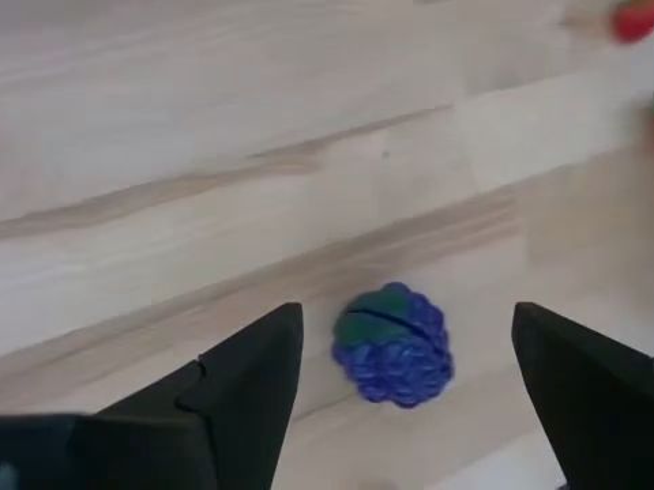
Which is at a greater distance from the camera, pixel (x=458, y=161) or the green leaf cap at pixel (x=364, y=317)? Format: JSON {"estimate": "pixel (x=458, y=161)"}
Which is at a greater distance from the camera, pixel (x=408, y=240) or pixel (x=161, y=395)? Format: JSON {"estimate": "pixel (x=408, y=240)"}
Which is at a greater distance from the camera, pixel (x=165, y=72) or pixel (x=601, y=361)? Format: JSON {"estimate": "pixel (x=165, y=72)"}
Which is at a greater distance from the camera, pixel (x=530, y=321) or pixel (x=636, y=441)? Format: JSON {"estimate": "pixel (x=530, y=321)"}
